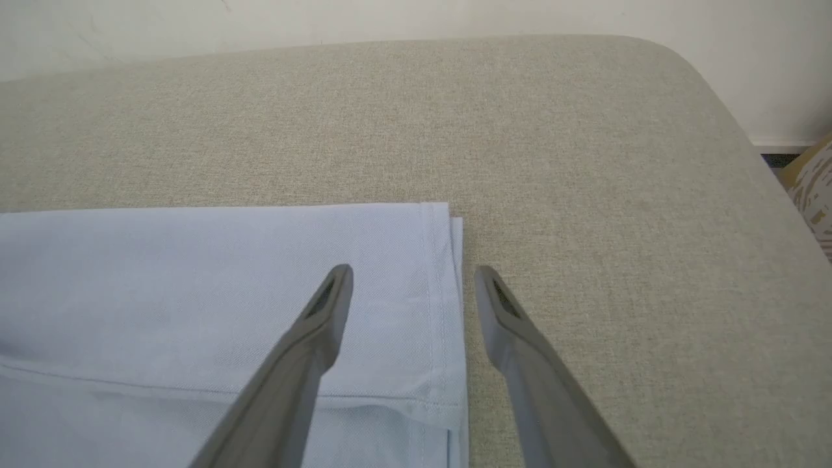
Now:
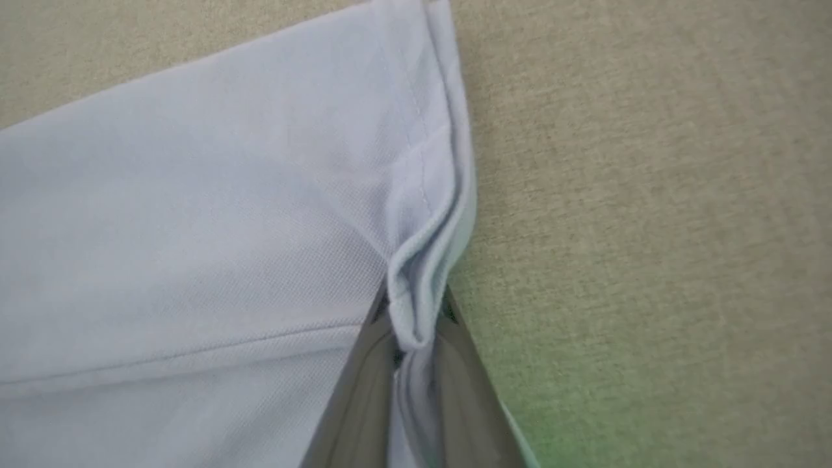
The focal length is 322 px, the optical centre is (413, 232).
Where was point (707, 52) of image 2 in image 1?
[607, 273]
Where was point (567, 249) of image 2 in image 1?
[501, 378]
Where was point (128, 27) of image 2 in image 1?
[255, 152]
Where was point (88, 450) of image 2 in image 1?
[172, 444]
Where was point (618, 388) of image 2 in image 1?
out of view
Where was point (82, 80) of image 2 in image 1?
[217, 181]
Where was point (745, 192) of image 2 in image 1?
[609, 366]
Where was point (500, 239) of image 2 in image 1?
[464, 362]
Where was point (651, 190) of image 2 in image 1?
[555, 352]
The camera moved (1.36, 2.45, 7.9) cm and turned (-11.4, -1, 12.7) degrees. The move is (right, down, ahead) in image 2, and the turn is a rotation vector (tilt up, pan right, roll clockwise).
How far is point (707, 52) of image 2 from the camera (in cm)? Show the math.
Same point in image 1: (607, 273)
Lens distortion: too large to triangulate
Estimated depth: about 10.8 cm
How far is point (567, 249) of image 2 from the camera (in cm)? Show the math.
Same point in image 1: (501, 378)
Lens distortion: small
Corrected for the turn = (501, 378) rotated by (11.4, 1, -12.7) degrees = (523, 286)
Shift in x = 523 - 567 = -44 px
Pixels from centre = 523 - 413 = 110 px
Depth = (focal length * move right - pixels from centre * move ahead) / shift = (322 * 1.36 - 110 * 7.9) / (-44) = (437.92 - 869) / (-44) = -431.08 / (-44) = 9.8 cm
